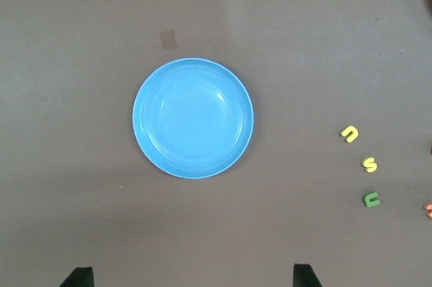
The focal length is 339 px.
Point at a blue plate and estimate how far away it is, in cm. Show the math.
Location: (194, 118)
Endpoints: (132, 118), (253, 118)
Size in pixels = 253 − 132 = 121 px
Actual size ≈ 20.1 cm
Depth = focal length × actual size / size in pixels = 339 × 20.1 / 121 = 56.3 cm
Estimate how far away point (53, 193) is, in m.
0.597
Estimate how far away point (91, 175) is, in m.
0.592
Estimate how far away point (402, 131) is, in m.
0.578
